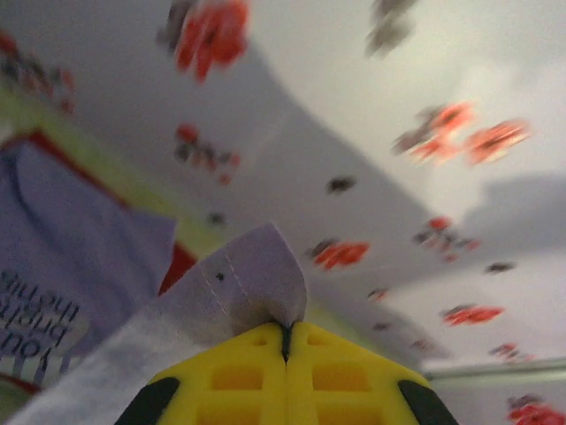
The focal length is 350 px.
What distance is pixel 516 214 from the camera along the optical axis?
1.673ft

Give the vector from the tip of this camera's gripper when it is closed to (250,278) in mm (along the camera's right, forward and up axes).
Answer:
(-11, 11, 10)

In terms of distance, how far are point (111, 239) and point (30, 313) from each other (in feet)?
0.347

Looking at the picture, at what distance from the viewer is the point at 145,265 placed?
393mm

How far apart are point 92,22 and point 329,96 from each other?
288 mm

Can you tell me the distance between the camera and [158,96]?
0.455 meters

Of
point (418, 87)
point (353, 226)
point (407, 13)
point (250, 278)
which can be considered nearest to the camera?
point (250, 278)

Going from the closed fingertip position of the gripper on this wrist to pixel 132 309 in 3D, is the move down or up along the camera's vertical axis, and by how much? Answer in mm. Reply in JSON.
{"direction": "down", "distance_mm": 72}

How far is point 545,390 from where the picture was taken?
81.2cm

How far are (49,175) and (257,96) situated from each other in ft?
0.820

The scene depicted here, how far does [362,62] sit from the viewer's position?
383 millimetres

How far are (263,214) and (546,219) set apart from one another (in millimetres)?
429

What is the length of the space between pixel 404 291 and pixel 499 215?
257 mm

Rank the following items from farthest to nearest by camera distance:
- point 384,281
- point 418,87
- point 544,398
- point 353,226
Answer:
point 544,398 > point 384,281 > point 353,226 > point 418,87

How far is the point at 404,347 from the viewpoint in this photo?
89.5 centimetres

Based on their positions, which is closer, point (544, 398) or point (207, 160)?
point (207, 160)

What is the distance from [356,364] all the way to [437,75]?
392mm

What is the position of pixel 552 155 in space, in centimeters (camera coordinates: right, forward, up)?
(33.5, 42.8, 7.1)

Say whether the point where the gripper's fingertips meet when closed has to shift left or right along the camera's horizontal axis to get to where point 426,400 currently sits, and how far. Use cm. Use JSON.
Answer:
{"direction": "right", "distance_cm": 2.3}

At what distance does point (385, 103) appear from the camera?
414mm

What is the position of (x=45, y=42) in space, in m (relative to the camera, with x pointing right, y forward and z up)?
(-0.293, 0.424, 0.209)

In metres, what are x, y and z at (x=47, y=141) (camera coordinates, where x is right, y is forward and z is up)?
(-0.283, 0.413, 0.085)

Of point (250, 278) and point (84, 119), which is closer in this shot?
point (250, 278)

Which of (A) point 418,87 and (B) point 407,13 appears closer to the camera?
(B) point 407,13

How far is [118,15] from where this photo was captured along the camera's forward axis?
0.386 m

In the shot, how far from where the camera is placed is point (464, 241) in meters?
0.569

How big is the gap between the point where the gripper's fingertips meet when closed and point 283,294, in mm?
8
